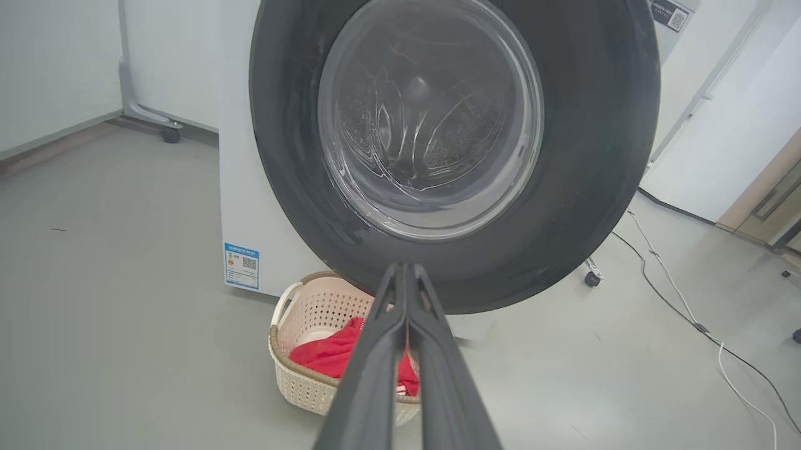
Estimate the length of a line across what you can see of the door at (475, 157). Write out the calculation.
Actual span: about 46.4 cm
Endpoints: (260, 157), (648, 157)
Apparent span = 648 - 260 = 388 px
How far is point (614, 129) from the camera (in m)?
0.28
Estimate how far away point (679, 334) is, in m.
1.10
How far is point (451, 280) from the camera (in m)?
0.41
